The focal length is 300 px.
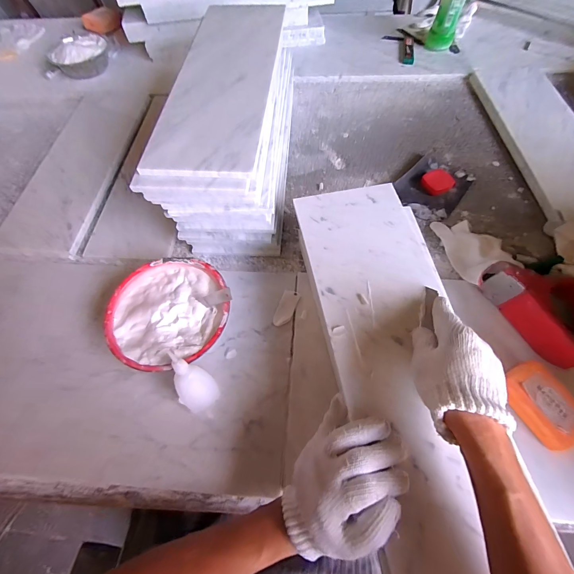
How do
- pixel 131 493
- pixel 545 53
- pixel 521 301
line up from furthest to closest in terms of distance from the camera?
pixel 545 53 > pixel 521 301 > pixel 131 493

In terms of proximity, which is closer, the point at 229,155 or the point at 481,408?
the point at 481,408

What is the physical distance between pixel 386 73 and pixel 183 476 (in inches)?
37.40

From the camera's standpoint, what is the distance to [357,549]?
263mm

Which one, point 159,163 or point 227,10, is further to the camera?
point 227,10

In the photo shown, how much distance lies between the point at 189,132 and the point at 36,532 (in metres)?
1.434

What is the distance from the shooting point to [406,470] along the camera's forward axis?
0.947ft

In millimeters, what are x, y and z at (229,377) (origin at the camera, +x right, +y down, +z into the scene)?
(-79, 125, 420)

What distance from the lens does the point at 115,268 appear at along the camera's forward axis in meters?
0.517

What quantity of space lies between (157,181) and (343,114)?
1.654 ft

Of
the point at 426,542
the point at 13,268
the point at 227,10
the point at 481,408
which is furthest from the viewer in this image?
the point at 227,10

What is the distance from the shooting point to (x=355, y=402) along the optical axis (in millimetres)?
325

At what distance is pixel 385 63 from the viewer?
2.578ft

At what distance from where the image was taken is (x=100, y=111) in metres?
0.712

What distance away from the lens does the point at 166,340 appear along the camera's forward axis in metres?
0.406

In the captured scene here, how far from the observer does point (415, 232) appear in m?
0.424

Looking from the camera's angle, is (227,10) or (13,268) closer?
(13,268)

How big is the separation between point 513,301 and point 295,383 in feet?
1.077

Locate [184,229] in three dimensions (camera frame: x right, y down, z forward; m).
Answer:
(-0.162, -0.090, 0.481)

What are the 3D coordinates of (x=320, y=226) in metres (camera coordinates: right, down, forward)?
(0.047, -0.085, 0.426)

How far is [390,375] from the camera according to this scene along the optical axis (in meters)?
0.332

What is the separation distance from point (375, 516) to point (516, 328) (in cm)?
33.7

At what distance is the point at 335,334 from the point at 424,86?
72.6 cm
